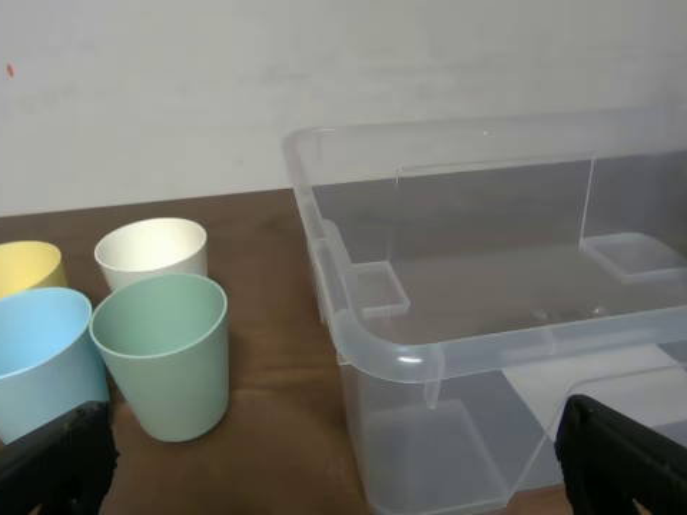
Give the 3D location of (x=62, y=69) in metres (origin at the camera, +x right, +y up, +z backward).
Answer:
(-0.308, 0.206, -0.494)

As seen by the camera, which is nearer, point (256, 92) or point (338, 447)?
point (338, 447)

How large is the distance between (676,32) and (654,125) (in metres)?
0.257

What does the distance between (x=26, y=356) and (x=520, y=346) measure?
290 mm

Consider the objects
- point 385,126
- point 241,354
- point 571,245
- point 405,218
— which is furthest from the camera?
point 571,245

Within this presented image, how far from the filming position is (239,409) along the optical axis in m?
0.308

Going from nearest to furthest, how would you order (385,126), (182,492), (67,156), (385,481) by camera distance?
(385,481) → (182,492) → (385,126) → (67,156)

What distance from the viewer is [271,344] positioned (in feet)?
1.192

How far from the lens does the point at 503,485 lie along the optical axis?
0.801 ft

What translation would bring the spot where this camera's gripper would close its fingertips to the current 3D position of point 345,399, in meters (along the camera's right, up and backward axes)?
(0.006, -0.062, -0.217)

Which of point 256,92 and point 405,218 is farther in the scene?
point 256,92

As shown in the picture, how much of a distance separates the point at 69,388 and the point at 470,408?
21.0 cm

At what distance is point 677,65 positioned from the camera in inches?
24.71

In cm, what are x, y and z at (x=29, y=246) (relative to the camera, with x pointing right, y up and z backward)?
(-22.7, 0.8, -32.5)

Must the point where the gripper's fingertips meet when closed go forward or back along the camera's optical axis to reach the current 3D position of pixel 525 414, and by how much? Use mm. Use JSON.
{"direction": "forward", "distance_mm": 112}

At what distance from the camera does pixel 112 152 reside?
54.9 cm

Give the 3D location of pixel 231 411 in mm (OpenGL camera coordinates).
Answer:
(-75, -103, -306)

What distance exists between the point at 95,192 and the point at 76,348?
1.267ft

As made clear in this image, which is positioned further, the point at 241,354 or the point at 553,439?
the point at 241,354

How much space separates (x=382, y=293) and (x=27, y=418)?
270 millimetres

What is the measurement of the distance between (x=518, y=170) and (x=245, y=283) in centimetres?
27.8

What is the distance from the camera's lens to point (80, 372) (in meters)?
0.253

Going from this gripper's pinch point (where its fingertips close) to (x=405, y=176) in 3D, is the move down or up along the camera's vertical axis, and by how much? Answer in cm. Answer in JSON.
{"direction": "up", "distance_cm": 10.5}

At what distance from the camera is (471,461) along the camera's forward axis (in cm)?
22.0

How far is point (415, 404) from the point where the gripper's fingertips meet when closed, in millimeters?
105

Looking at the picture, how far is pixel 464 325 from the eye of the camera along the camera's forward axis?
0.375 metres

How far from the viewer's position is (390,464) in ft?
0.719
